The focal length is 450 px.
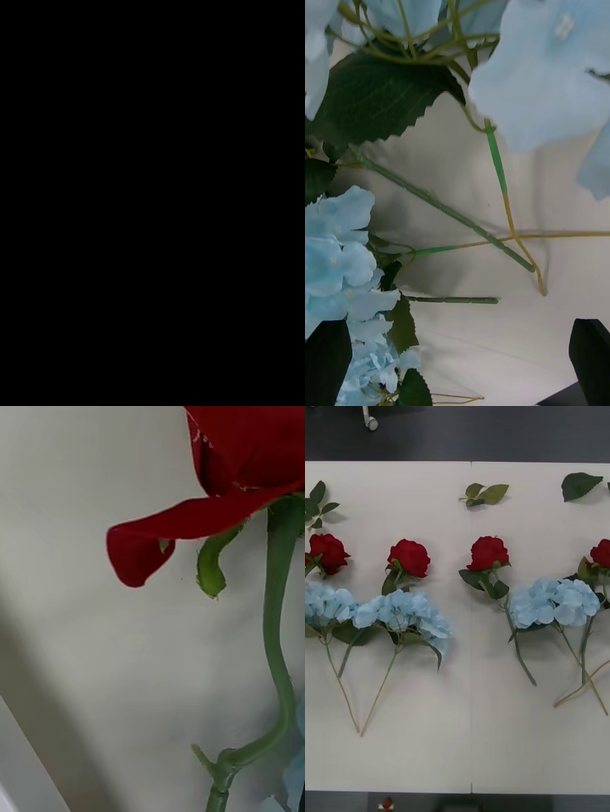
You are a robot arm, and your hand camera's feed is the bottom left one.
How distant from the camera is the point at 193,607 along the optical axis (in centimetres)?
16.5

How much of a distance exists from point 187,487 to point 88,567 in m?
0.046

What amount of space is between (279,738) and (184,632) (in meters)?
0.052

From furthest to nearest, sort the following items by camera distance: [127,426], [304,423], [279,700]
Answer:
[279,700], [127,426], [304,423]

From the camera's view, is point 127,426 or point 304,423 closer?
point 304,423

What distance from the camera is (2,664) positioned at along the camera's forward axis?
0.179m

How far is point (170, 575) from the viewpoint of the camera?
0.161 meters

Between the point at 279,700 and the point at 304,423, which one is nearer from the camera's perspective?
the point at 304,423

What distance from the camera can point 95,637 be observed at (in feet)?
0.564

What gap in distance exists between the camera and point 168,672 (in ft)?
0.574

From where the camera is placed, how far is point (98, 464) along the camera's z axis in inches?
5.84

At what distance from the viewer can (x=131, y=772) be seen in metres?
0.193

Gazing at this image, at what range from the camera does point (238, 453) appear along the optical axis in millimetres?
94

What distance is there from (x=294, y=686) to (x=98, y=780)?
0.090m

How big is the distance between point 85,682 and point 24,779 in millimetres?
41

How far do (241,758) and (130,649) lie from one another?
2.23 inches

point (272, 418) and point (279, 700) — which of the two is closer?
point (272, 418)

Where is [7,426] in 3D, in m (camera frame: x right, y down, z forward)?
(-0.051, -0.064, 0.145)

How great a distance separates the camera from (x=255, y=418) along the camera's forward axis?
89mm

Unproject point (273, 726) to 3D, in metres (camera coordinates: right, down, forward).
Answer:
(0.045, 0.043, 0.180)

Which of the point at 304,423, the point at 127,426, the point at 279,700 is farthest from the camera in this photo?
the point at 279,700

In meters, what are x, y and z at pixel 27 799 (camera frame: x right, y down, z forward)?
(-0.042, 0.064, 0.155)

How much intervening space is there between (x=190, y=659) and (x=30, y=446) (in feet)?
0.320
